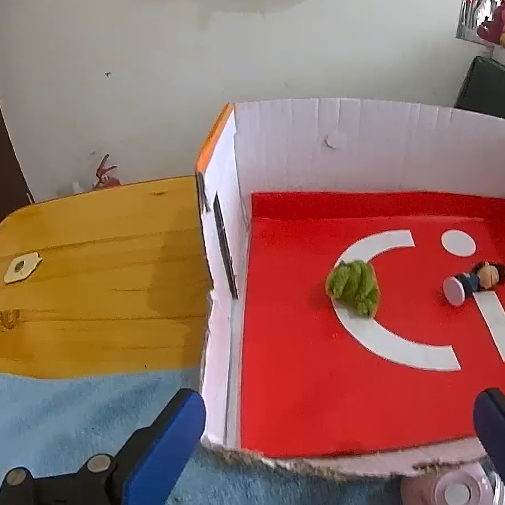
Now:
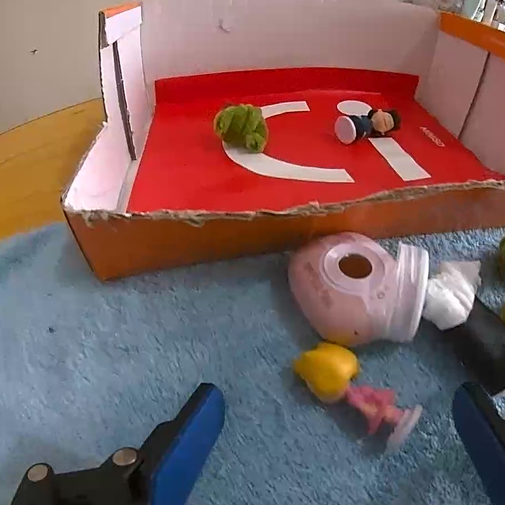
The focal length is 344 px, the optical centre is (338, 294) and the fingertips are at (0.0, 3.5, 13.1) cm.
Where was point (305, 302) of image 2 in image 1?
out of view
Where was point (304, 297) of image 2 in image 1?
out of view
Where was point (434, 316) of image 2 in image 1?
out of view
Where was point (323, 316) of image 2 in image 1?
out of view
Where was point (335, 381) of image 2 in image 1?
out of view
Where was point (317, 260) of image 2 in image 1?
[429, 491]
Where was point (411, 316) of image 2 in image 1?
out of view
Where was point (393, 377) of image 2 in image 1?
out of view
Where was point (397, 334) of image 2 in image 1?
out of view
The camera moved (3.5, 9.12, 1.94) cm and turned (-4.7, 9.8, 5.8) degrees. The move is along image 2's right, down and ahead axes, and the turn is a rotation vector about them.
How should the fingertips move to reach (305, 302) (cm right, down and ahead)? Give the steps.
Same point in image 1: out of view, so can't triangulate
Depth by eye ≈ 13.3 cm
Right of the camera = (x - centre x) · depth / focal length = (305 - 338) · 13.3 / 344 = -1.3 cm
Down from the camera = (y - centre y) · depth / focal length = (302 - 294) · 13.3 / 344 = 0.3 cm
From the fingertips = (right, down, depth) - fingertips = (-1.3, 0.3, 13.3) - (0.0, 3.5, 13.1) = (-1.3, -3.2, 0.2) cm
Between the fingers? no
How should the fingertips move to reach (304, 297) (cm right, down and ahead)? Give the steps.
Same point in image 1: out of view, so can't triangulate
Depth by eye ≈ 13.4 cm
Right of the camera = (x - centre x) · depth / focal length = (304 - 338) · 13.4 / 344 = -1.3 cm
Down from the camera = (y - centre y) · depth / focal length = (297 - 294) · 13.4 / 344 = 0.1 cm
From the fingertips = (right, down, depth) - fingertips = (-1.3, 0.1, 13.4) - (0.0, 3.5, 13.1) = (-1.3, -3.4, 0.3) cm
Between the fingers? no
